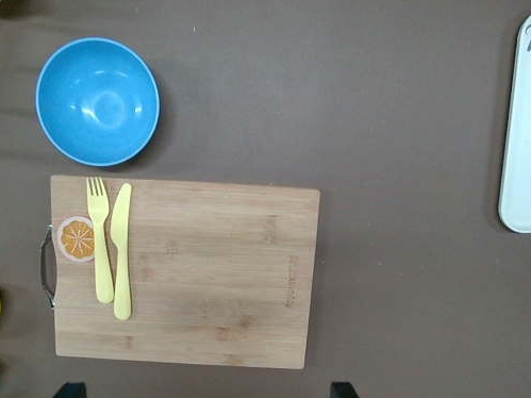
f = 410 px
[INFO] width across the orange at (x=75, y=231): 1.8 inches.
